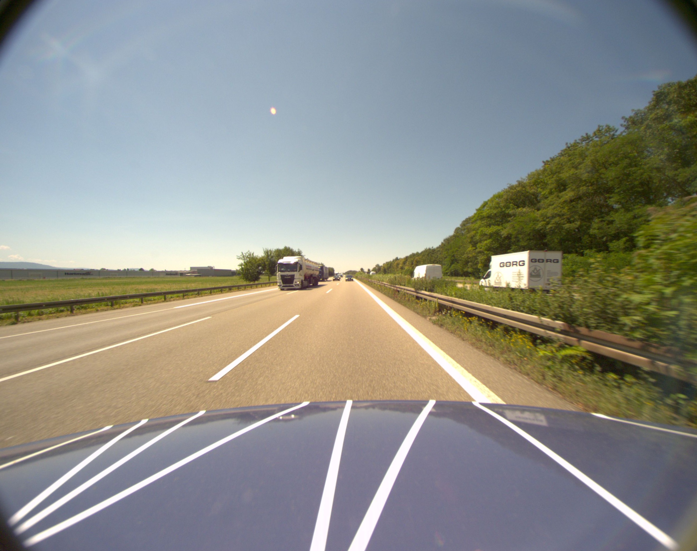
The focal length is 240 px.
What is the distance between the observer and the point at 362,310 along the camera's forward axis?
441 inches

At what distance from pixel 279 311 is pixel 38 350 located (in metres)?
7.03

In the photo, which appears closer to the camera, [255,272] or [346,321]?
[346,321]

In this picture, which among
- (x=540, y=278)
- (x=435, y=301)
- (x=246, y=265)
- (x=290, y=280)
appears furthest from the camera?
(x=246, y=265)

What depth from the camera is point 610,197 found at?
29.4 metres

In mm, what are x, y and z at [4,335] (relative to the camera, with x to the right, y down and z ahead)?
(-11260, 1865, 7992)

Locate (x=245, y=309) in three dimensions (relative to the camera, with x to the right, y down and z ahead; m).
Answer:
(-5.39, 1.62, 12.66)

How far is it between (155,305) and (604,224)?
151 feet

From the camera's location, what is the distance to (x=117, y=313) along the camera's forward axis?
41.3 ft

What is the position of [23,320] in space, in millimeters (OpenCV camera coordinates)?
(-14312, 1869, 10734)

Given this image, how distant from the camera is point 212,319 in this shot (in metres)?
9.89

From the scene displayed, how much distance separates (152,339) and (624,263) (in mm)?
37563

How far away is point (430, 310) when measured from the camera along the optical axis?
29.6 feet

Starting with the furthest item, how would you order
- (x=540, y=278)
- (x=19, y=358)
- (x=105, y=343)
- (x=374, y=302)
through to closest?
(x=540, y=278) → (x=374, y=302) → (x=105, y=343) → (x=19, y=358)

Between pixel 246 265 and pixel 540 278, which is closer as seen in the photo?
pixel 540 278

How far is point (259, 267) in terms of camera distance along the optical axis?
157ft

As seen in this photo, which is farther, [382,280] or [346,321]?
[382,280]

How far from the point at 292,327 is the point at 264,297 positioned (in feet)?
42.6

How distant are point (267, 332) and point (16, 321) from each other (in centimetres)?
1340

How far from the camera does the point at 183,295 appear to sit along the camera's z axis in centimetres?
1992

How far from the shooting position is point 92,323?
9859 mm

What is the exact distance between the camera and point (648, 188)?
2823 cm

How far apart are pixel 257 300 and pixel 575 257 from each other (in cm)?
1931
